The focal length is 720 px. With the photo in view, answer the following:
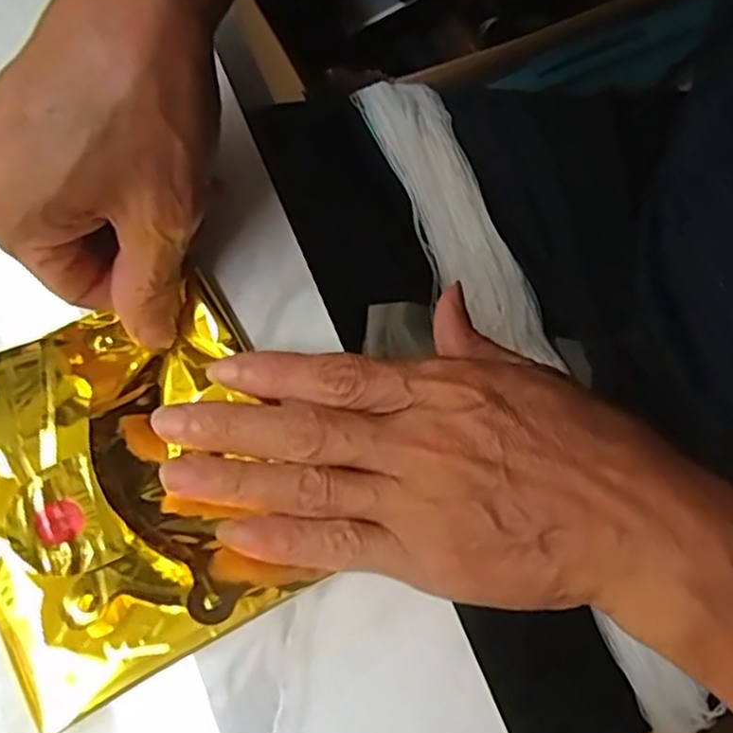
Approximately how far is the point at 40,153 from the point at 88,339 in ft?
0.29

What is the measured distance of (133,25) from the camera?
21.2 cm

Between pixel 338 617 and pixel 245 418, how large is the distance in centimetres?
8.0

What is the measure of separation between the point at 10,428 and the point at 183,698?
0.12m

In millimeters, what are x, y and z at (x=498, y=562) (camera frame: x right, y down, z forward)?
(45, 65, 240)

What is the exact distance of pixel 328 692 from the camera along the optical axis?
265mm

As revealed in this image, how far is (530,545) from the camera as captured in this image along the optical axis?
238mm

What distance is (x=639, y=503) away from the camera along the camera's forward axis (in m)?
0.23

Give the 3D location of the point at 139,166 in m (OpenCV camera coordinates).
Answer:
(-0.070, -0.063, 0.228)

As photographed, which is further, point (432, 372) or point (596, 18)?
point (596, 18)

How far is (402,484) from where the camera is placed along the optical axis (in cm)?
24.9

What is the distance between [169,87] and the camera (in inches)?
8.75

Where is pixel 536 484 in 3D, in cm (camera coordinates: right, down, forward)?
(5.8, 3.9, 23.9)

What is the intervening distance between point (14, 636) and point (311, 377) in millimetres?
134

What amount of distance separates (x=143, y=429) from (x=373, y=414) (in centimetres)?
8.7

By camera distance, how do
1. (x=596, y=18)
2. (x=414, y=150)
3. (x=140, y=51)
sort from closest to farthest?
(x=140, y=51)
(x=414, y=150)
(x=596, y=18)

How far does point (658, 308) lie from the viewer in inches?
17.24

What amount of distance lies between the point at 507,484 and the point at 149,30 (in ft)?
0.59

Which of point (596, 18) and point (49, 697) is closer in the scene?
point (49, 697)

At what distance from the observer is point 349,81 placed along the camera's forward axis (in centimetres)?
62.4

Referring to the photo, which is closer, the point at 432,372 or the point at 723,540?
the point at 723,540

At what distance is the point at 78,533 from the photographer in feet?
0.87

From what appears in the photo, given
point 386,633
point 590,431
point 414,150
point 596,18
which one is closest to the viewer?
point 590,431
